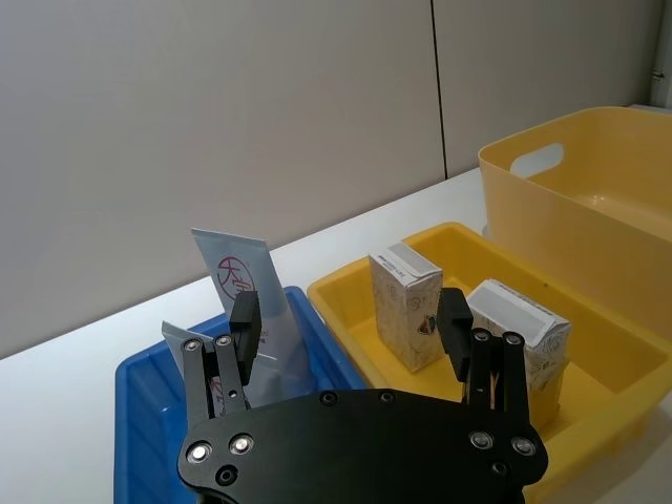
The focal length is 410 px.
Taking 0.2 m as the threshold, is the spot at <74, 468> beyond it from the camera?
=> Yes.
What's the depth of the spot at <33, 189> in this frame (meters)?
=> 0.446 m.
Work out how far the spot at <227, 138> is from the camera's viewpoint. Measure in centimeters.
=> 51.0 cm.
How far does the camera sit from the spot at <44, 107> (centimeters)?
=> 41.7 cm.
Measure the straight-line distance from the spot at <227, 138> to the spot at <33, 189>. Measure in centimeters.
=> 21.9 cm.
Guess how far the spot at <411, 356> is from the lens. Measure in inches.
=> 14.5 in.
